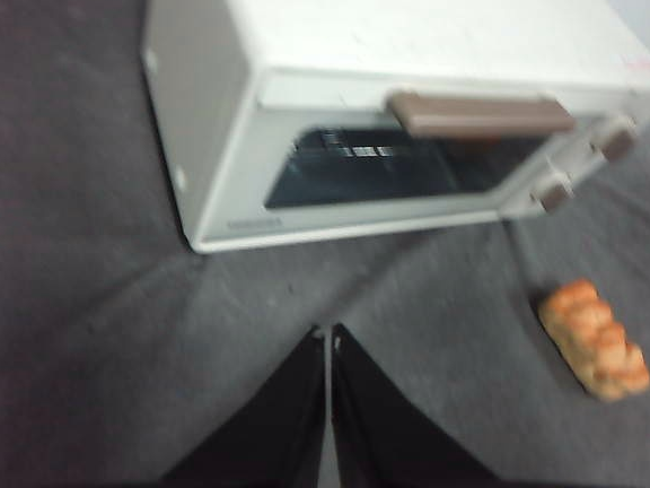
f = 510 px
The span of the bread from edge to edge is six centimetres.
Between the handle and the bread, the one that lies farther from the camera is the bread.
